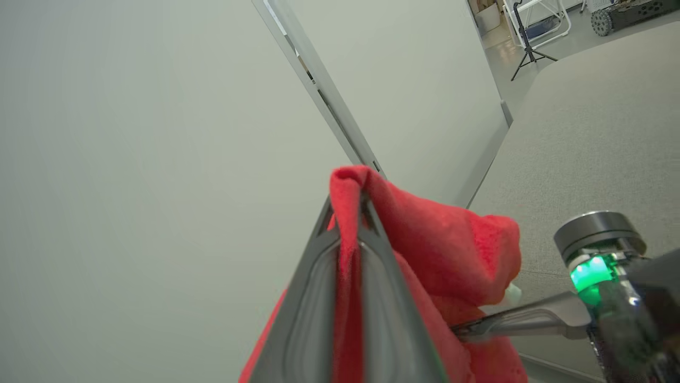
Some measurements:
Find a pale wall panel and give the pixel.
(133, 160)

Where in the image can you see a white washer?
Not in this picture.

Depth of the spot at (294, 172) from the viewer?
About 60.0 cm.

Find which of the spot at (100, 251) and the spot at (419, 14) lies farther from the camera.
The spot at (419, 14).

